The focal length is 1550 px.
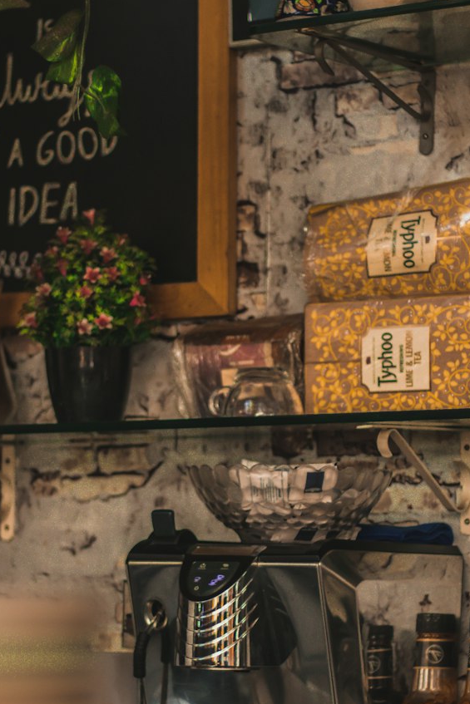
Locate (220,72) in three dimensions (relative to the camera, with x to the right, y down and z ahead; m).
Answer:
(-0.02, -0.45, 2.51)

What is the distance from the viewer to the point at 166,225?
99.2 inches

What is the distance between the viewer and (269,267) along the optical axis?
2.47m

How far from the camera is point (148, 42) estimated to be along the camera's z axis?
2571mm

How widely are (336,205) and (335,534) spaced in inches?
19.2

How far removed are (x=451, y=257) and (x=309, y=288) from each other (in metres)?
0.24

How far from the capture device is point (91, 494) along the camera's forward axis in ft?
8.50

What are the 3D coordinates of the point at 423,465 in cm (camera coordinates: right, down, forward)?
(27, 16, 218)

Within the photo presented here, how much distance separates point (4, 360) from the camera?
8.63 ft

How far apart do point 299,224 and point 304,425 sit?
1.33 ft

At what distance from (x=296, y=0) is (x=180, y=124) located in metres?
0.41

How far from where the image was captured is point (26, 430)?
7.88 ft

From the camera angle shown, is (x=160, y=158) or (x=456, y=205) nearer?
(x=456, y=205)

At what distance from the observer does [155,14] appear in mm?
2574

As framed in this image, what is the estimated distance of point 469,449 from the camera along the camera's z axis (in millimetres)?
2261

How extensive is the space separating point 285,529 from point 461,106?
0.71 metres

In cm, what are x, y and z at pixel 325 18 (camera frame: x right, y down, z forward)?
(12, -45, 212)

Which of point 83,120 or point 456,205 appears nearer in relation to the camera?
point 456,205

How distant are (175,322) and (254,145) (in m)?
0.31

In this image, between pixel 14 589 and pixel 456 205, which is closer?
pixel 456 205

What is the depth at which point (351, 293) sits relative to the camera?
88.1 inches
